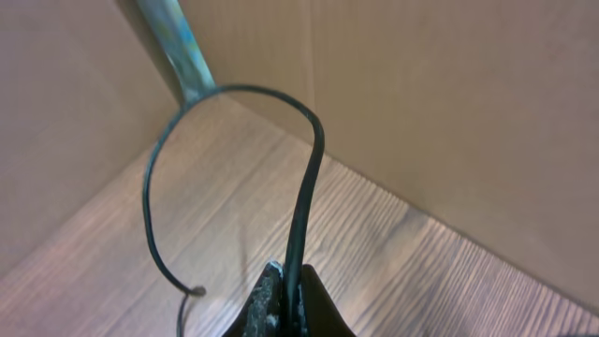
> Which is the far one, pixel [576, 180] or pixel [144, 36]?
pixel [144, 36]
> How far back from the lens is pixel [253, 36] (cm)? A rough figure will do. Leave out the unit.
34
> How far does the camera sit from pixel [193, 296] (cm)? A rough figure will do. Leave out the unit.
37
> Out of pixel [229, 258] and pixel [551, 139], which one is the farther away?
pixel [229, 258]
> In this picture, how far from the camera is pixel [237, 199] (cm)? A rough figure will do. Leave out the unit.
42
